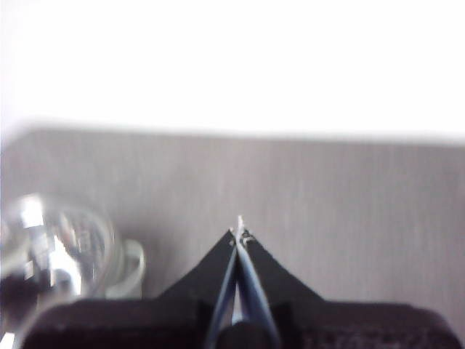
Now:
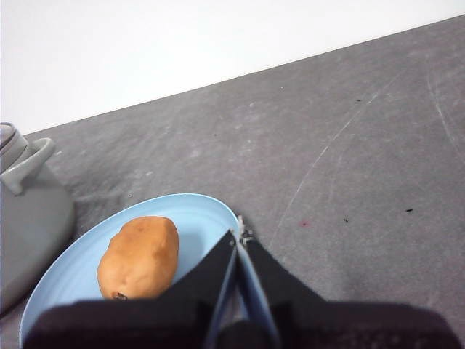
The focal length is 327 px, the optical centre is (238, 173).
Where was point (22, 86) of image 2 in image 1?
[85, 90]
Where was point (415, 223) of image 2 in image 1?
out of view
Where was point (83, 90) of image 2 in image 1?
[142, 109]
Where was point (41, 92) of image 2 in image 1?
[102, 100]
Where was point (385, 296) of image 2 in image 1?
out of view
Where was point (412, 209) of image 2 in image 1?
out of view
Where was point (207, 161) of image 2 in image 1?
hidden
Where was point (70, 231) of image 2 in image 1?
hidden
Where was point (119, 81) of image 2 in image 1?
[178, 110]
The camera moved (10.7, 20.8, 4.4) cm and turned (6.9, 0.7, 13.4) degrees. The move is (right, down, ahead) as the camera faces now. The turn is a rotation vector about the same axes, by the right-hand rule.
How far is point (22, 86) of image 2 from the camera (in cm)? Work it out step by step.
Same point in image 1: (85, 90)
Lens distortion: small
Without the rotation = (85, 90) rotated by (-6.9, -0.7, -13.4) degrees = (72, 168)
Shift in y = 168 - 86 = 82 px
Pixels from centre = 168 - 173 = -5 px
Depth = (focal length · move down - pixels from centre · move ahead) / shift = (327 · 20.8 - (-5) · 4.4) / 82 = (6801.6 - (-22)) / 82 = 6823.6 / 82 = 83.2 cm
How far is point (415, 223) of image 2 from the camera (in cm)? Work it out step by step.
Same point in image 1: out of view, so can't triangulate
Estimated depth ≈ 27.2 cm
